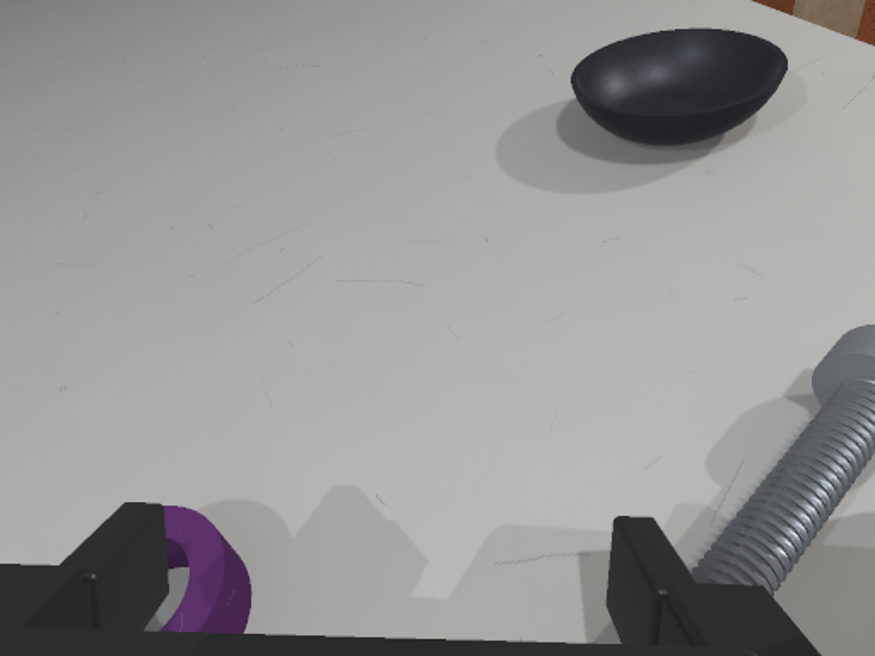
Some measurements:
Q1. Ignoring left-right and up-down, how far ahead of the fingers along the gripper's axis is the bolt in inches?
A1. 0.4 inches in the pointing direction.

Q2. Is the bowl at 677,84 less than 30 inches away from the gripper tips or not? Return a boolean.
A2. true

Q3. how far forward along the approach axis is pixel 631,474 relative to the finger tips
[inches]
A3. It's 1.6 inches.

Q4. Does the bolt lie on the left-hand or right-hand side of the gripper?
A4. Right for the bolt.

